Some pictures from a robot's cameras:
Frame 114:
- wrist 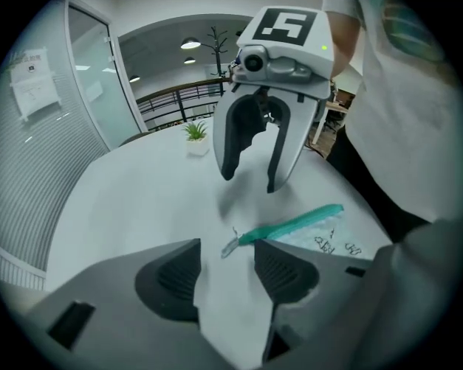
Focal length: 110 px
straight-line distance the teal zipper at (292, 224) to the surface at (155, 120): 3143 millimeters
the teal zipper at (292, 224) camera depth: 132 millimeters
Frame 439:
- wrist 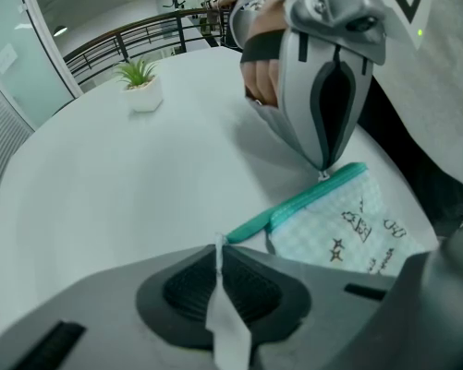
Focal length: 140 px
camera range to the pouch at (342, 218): 93 millimeters
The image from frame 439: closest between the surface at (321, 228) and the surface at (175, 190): the surface at (321, 228)
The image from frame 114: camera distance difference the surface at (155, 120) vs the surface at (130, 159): 1789 millimeters
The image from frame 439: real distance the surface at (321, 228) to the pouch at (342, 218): 22 millimeters
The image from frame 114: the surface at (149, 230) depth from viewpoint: 151 millimeters
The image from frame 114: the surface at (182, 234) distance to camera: 148 millimeters
